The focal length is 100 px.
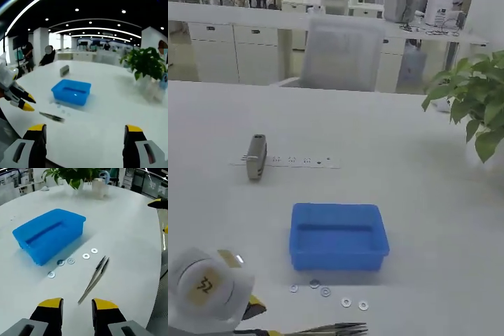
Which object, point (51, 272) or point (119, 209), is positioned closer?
point (51, 272)

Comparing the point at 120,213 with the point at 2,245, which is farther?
the point at 120,213

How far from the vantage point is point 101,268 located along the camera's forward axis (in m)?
0.21

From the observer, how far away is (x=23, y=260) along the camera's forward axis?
0.681ft

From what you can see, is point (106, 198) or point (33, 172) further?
point (33, 172)

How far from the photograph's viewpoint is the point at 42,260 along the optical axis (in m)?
0.19

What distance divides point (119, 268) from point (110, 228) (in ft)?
0.52

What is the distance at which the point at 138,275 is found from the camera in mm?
198

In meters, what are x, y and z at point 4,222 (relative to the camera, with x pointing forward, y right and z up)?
(0.345, -0.387, 0.148)

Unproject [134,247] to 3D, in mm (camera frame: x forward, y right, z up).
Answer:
(263, 148, 13)

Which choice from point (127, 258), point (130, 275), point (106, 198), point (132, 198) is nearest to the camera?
point (130, 275)

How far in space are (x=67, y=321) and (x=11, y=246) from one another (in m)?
0.26

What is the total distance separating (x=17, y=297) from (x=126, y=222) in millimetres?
436

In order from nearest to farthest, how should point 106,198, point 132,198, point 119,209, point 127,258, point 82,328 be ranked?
point 82,328 < point 127,258 < point 119,209 < point 106,198 < point 132,198

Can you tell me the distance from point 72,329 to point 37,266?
14.9 cm

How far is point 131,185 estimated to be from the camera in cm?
447.5

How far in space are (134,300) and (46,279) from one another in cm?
18.0

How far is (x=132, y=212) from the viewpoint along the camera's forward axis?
0.46m

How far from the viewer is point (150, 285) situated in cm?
17.9

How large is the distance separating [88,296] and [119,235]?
0.700 ft

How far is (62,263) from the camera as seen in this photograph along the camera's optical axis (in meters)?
0.21

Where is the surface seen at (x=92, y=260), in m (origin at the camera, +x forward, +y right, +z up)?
(0.221, 0.020, -0.020)

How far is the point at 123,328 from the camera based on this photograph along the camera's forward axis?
0.170ft
